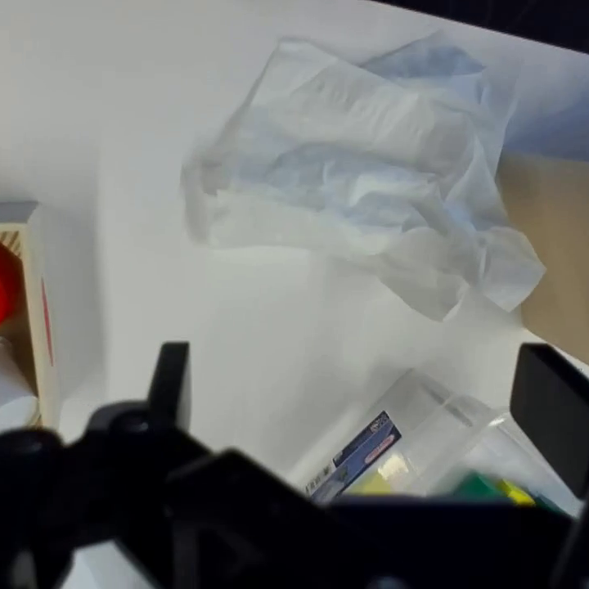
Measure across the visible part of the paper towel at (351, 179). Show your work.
Physical size: about 20.0 cm
Endpoints: (182, 187), (494, 173)
Apparent size = sqrt((494 - 182)^2 + (187 - 173)^2) = 312 px
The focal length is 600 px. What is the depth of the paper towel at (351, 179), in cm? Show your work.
Depth = focal length * physical size / apparent size = 600 * 20.0 / 312 = 38.5 cm
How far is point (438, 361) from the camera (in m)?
0.451
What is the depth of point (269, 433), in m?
0.442
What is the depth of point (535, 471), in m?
0.503
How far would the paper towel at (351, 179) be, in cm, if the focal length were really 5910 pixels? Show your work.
Depth = focal length * physical size / apparent size = 5910 * 20.0 / 312 = 378.8 cm
